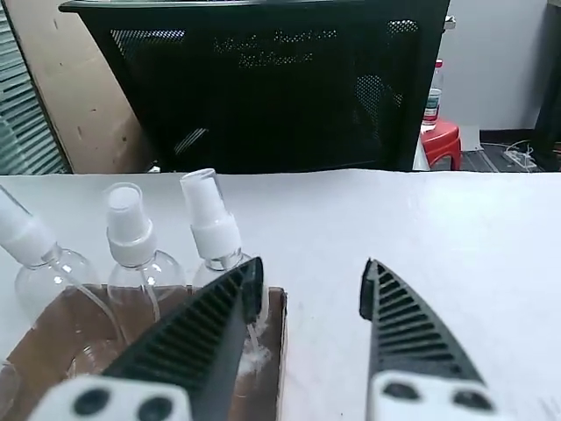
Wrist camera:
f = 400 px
Seen from the camera, pixel [515, 19] lies at a depth of 1568 millimetres.
Seen from the camera, pixel [146, 221] lies at a depth of 197 millimetres.
Seen from the camera, pixel [549, 12] lies at a depth of 1542 millimetres.
Seen from the camera, pixel [204, 178] lies at a depth of 188 millimetres.
